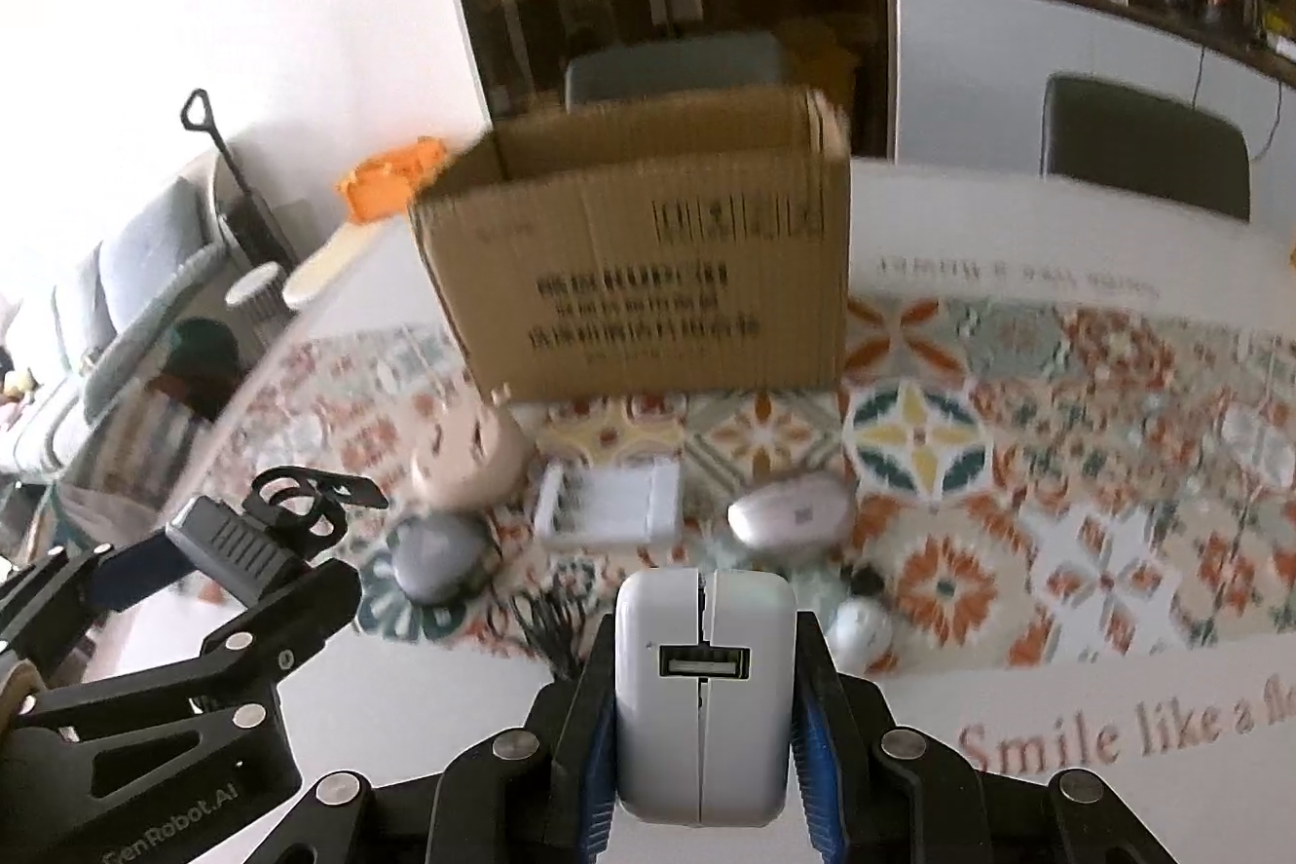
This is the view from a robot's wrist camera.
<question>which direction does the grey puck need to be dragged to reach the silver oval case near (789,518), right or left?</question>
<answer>right</answer>
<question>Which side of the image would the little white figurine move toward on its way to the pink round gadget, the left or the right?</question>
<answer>left</answer>
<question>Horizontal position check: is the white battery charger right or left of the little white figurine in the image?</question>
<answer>left</answer>
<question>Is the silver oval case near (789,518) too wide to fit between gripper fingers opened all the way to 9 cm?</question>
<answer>no</answer>
